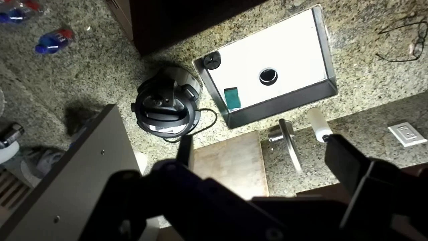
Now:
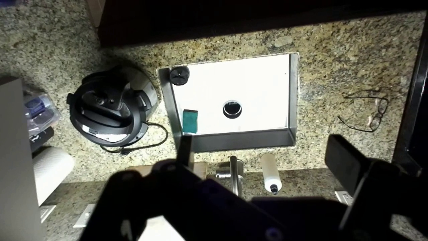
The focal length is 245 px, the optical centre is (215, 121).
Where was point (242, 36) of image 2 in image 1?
[261, 7]
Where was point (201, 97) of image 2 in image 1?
[236, 73]
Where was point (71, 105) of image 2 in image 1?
[136, 112]
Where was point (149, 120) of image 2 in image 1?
[199, 107]
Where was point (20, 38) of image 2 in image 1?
[78, 69]
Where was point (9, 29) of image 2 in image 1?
[68, 65]
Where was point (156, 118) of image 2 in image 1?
[203, 104]
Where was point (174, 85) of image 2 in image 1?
[209, 70]
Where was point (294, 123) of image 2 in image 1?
[332, 72]
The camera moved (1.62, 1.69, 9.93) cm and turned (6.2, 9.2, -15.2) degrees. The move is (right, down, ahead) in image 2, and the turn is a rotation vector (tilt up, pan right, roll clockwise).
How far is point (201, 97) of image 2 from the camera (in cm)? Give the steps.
Match in image 1: (236, 73)
Lens distortion: small
With the camera's turn undone = (236, 73) rotated by (-6.2, -9.2, 15.2) degrees = (205, 102)
Shift in y = 102 - 97 = 5 px, too small to triangulate
Estimated depth: about 115.0 cm
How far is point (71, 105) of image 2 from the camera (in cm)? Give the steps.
Match in image 1: (136, 112)
Lens distortion: small
With the camera's turn undone = (136, 112) rotated by (-6.2, -9.2, 15.2) degrees = (93, 111)
Shift in x = 93 - 71 = 22 px
Pixels from centre = 93 - 215 = -122 px
Depth = (focal length * move right - pixels from centre * move ahead) / shift = (245 * 1.62 - (-122) * 9.93) / 22 = (396.9 - (-1211.46)) / 22 = 1608.36 / 22 = 73.1 cm
